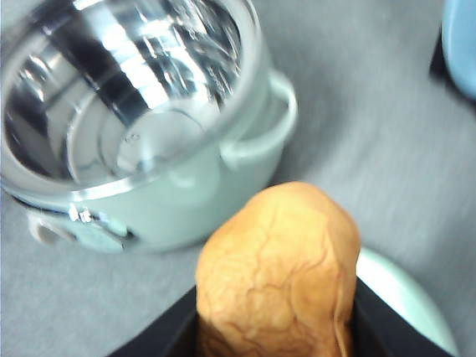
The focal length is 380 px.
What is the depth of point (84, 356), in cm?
34.0
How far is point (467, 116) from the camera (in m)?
0.38
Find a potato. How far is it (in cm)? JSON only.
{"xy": [276, 270], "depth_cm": 9.0}
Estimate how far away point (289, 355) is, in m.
0.08
